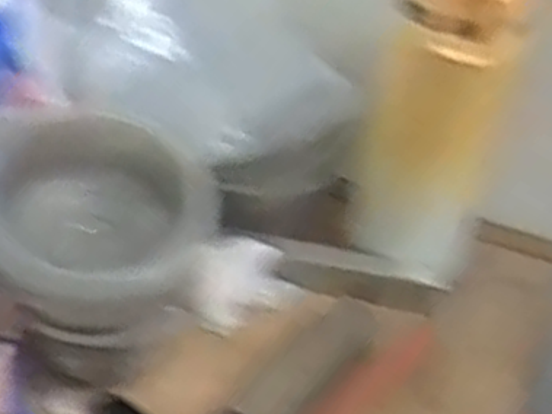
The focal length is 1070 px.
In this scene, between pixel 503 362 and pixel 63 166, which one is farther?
pixel 503 362

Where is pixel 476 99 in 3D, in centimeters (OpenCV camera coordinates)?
(11.8, -6.2, 64.9)

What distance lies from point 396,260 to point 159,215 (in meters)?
0.161

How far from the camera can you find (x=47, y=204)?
23.14 inches

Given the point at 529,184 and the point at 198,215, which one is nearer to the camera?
the point at 198,215

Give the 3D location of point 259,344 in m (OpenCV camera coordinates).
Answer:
(-0.009, 0.081, 0.628)

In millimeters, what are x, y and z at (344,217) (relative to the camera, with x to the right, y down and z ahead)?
(50, 8, 795)

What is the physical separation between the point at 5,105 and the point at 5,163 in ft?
0.103

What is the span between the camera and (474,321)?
68.2cm

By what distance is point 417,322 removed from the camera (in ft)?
2.172

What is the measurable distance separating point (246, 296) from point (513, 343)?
178 millimetres

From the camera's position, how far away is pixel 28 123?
0.575m

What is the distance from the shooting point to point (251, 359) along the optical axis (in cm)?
62.0

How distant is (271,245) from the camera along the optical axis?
2.176 ft

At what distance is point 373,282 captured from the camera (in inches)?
25.81

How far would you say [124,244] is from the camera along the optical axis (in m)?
0.594

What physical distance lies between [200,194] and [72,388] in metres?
0.129

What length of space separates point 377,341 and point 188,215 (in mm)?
142

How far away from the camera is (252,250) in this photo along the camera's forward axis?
2.144 ft

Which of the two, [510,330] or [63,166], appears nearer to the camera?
[63,166]

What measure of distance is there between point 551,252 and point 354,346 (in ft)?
0.585
